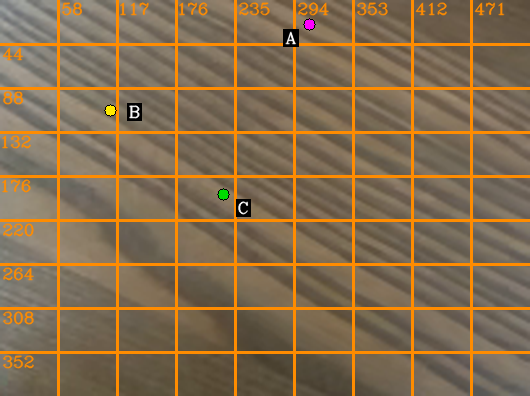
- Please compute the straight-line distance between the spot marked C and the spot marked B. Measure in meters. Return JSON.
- {"estimate_m": 0.057}
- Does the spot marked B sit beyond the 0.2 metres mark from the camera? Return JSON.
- {"estimate": true}
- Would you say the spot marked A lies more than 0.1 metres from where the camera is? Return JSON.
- {"estimate": true}
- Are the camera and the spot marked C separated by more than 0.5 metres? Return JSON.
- {"estimate": false}
